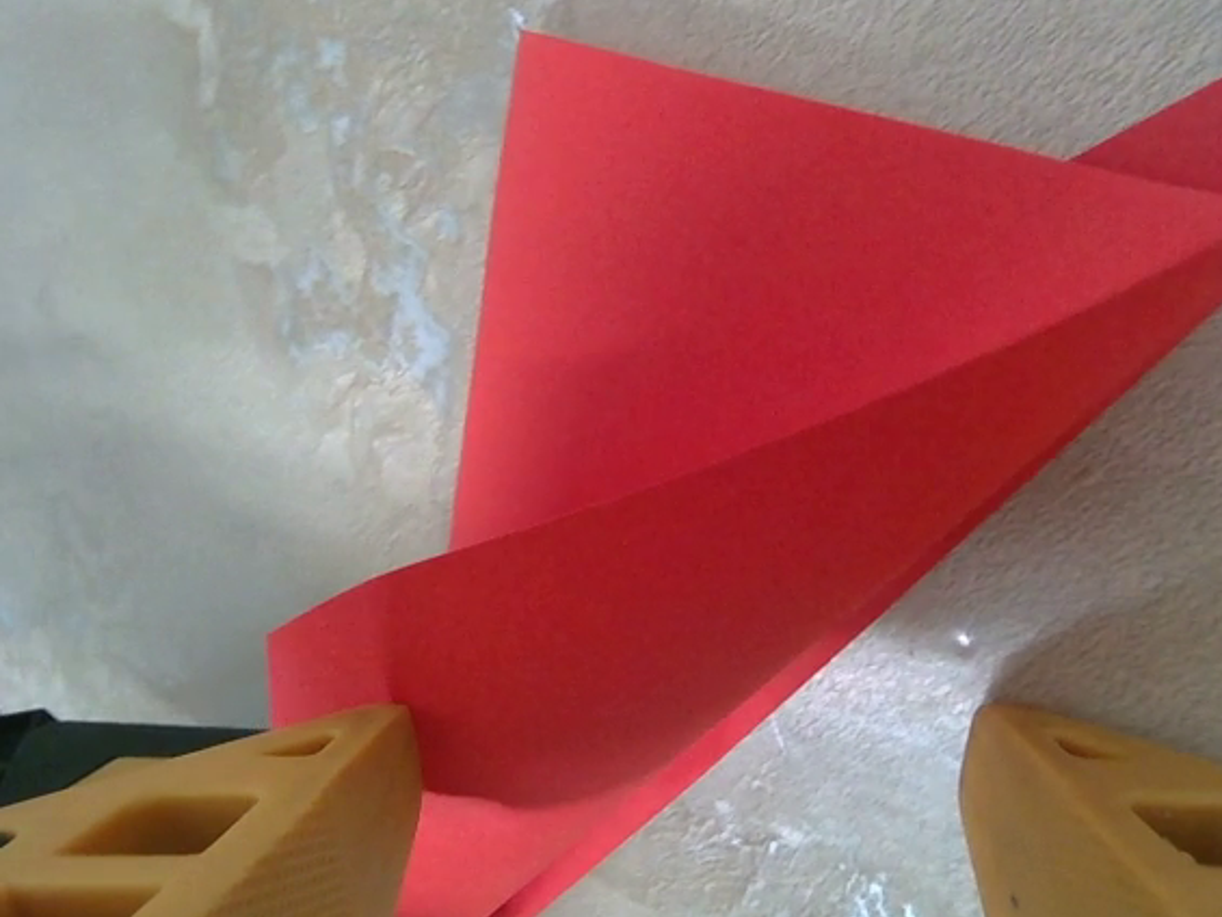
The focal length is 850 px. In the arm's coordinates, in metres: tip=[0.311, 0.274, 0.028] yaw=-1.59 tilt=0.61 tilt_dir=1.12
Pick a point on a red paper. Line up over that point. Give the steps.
Red paper: pixel (790, 331)
Where the gripper would land: (693, 743)
Gap right in the image ≈ 0.006 m
Gap up in the image ≈ 0.045 m
Image right, in the arm's axes = (cos(yaw), sin(yaw)) = (cos(-1.59), sin(-1.59)) = (-0.019, -1.000)
Image up, in the arm's axes = (-sin(yaw), cos(yaw)) = (1.000, -0.019)
Move = gap right * image right + gap up * image up = 0.006 * (-0.019, -1.000) + 0.045 * (1.000, -0.019) = (0.045, -0.007) m
Goal = tip + move = (0.311, 0.274) + (0.045, -0.007) = (0.356, 0.267) m
Distance to move = sqrt(0.045^2 + (-0.007)^2) = 0.046 m
Lined up to begin with (within 0.02 m)? 0.046 >= 0.02, so no
